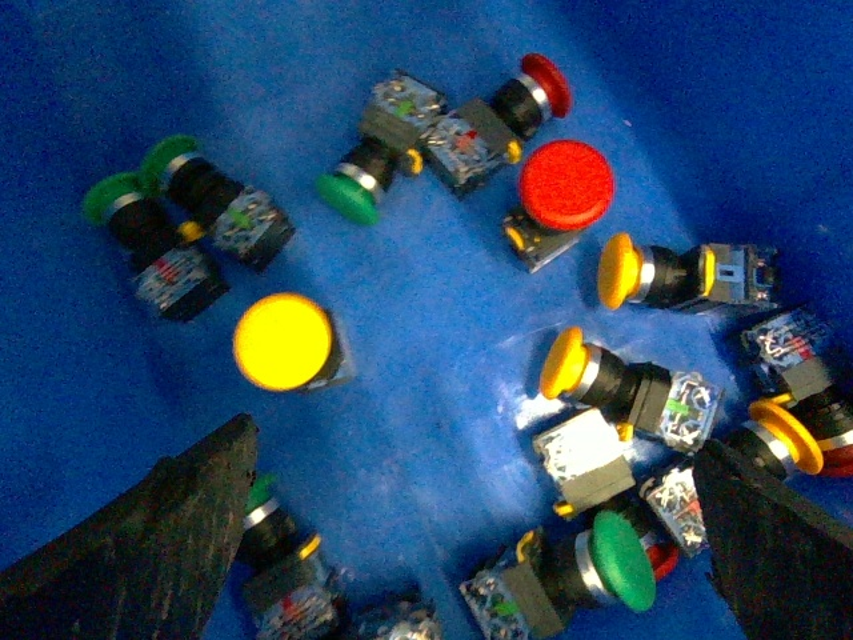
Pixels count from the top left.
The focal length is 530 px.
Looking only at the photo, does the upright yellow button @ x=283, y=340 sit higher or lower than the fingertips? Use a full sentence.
The upright yellow button @ x=283, y=340 is higher in the photo.
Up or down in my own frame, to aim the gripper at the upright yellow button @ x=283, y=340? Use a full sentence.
In gripper coordinates, the vertical direction toward the upright yellow button @ x=283, y=340 is down.
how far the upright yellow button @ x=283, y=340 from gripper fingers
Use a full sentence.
The gap between the jaw tips and the upright yellow button @ x=283, y=340 is about 4.8 inches.
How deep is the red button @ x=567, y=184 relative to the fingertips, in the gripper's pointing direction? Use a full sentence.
The forward distance from the fingertips along the gripper's pointing direction to the red button @ x=567, y=184 is 5.7 inches.
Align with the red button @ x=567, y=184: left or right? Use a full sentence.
To bring the tool in line with the red button @ x=567, y=184, nudge it right.
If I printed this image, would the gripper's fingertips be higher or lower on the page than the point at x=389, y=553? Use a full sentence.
In the image, the gripper's fingertips appear higher than the point at x=389, y=553.
